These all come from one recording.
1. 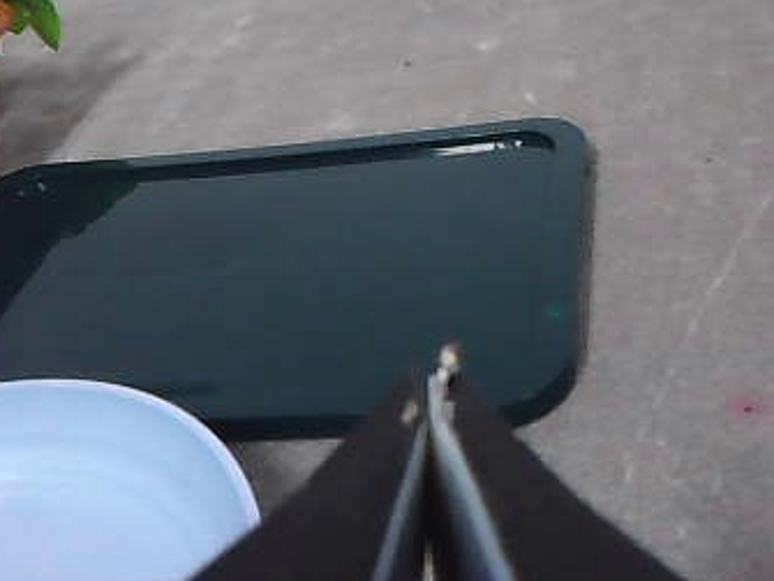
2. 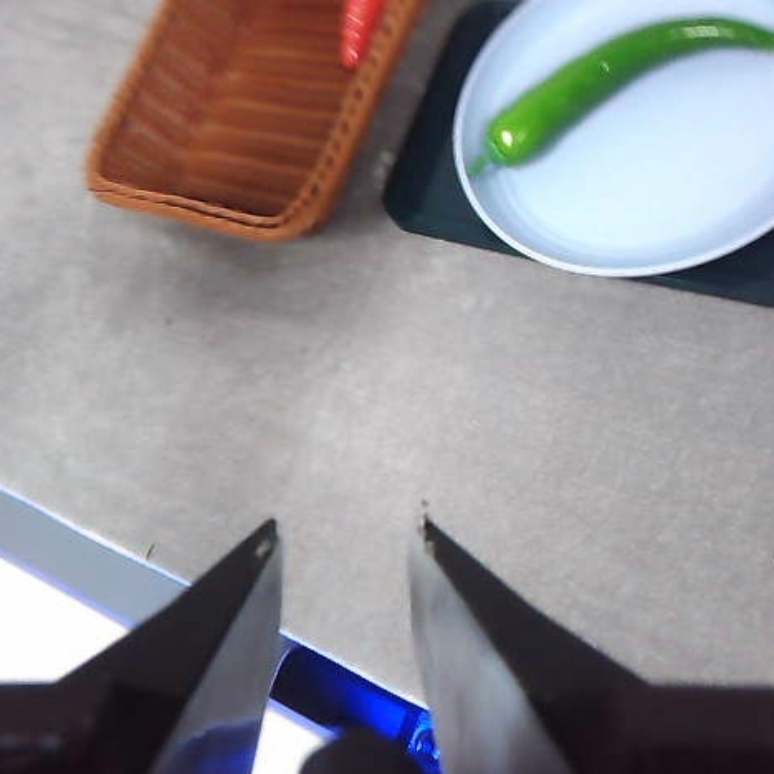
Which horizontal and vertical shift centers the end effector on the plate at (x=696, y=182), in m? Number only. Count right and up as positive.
0.183, 0.033
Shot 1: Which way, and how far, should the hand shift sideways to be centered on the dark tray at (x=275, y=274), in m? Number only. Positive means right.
-0.055
